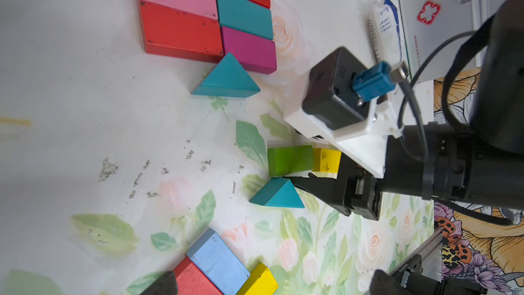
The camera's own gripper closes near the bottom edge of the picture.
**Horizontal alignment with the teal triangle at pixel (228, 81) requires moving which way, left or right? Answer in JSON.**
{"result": "left"}

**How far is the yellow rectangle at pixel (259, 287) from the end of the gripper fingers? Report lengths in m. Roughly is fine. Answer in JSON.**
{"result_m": 0.13}

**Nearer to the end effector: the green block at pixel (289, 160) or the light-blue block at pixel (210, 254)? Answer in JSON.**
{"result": "light-blue block"}

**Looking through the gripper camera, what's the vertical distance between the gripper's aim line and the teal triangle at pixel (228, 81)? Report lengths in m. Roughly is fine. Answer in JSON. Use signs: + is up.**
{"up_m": 0.08}

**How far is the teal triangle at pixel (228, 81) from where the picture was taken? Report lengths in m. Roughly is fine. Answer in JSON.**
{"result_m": 0.17}

